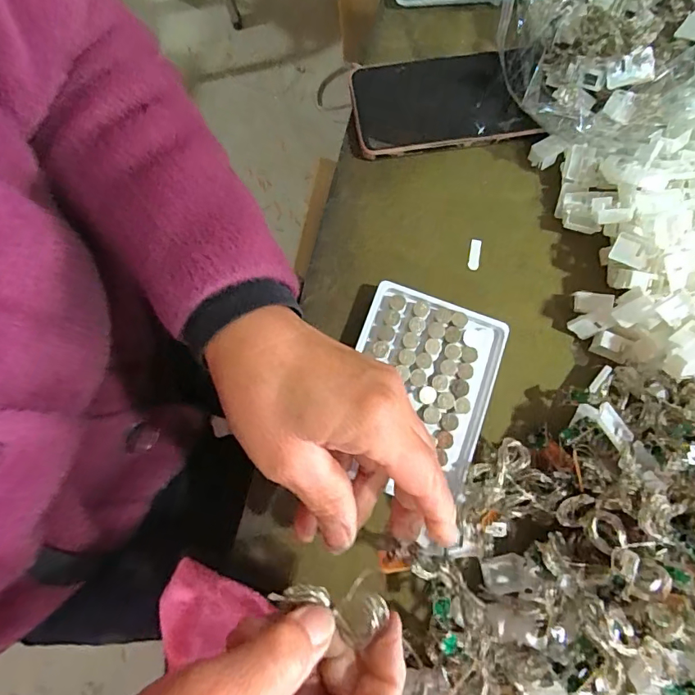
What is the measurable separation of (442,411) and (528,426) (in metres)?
0.066

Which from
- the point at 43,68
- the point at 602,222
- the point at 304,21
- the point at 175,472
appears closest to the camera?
the point at 43,68

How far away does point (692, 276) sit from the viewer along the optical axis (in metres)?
0.295

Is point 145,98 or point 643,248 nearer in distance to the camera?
point 145,98

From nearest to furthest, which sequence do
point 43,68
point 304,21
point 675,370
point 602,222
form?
point 43,68, point 675,370, point 602,222, point 304,21

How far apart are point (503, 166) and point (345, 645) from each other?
32.6cm

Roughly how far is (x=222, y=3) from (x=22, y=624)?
1.316 meters

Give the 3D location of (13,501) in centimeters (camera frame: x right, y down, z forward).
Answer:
(-16.2, 7.3, 24.7)

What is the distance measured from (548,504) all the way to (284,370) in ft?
0.622

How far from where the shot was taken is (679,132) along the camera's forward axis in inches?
12.05

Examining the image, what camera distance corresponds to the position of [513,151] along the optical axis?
351mm

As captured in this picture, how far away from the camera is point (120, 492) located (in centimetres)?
36.9

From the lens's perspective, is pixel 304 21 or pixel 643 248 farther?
pixel 304 21

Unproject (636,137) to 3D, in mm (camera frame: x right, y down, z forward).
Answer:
(206, -149, 308)

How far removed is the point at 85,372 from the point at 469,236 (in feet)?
0.883

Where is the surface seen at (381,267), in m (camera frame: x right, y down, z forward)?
(0.026, -0.060, 0.339)

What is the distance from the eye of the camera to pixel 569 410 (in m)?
0.322

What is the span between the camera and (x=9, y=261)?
0.213 meters

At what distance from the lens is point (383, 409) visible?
0.211 metres

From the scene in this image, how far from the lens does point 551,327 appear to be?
0.337 m

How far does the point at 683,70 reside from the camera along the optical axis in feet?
0.867

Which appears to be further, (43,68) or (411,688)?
(411,688)

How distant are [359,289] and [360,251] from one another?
2.9cm
